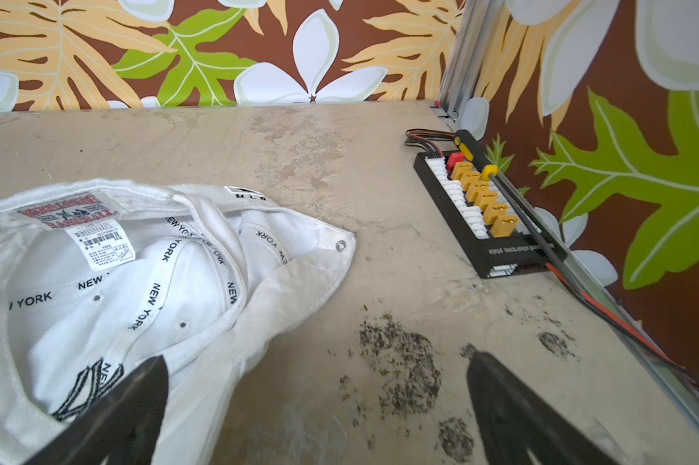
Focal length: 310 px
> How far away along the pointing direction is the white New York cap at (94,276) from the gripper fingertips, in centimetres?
10.0 centimetres
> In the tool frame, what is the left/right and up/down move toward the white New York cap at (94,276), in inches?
6.0 inches left; 1.9 inches down
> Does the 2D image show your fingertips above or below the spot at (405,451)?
above
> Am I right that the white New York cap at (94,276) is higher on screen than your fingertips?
yes
